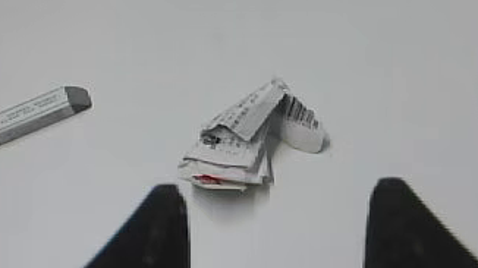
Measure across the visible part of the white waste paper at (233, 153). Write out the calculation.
Actual size ≈ 6.9 cm
Edge pixels: (190, 181), (306, 109)
Size in the image = √((306 - 190)² + (181 - 109)²) = 137 px
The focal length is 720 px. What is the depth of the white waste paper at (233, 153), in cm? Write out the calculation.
Distance from the camera = focal length × actual size / size in the image = 720 × 6.9 / 137 = 36.3 cm
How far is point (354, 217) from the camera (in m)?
0.347
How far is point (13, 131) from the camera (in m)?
0.388
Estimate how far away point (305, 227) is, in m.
0.346
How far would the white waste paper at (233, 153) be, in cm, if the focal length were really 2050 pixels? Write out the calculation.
Distance from the camera = focal length × actual size / size in the image = 2050 × 6.9 / 137 = 103.2 cm
